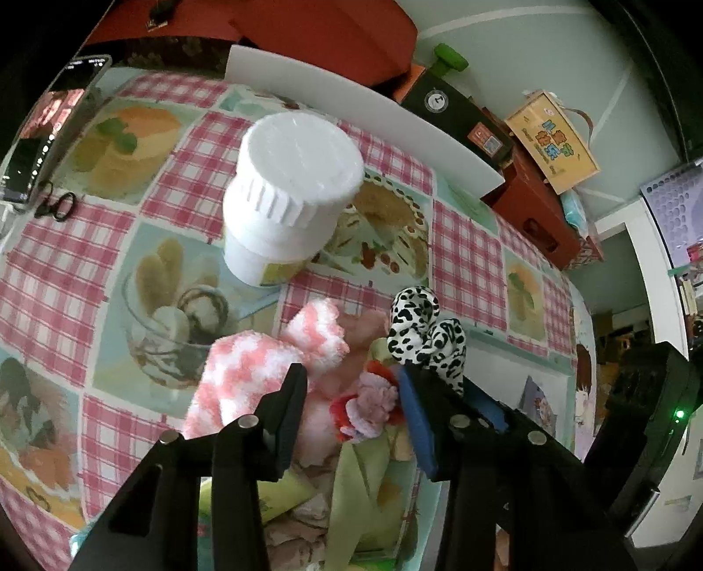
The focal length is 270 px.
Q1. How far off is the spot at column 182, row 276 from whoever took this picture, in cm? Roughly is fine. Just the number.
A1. 15

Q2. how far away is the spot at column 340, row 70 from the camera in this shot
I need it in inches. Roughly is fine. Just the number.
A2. 9

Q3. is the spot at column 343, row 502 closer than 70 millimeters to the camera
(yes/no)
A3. no

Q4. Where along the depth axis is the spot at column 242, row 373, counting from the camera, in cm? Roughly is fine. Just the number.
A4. 12

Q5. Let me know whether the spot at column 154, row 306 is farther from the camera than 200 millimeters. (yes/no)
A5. no

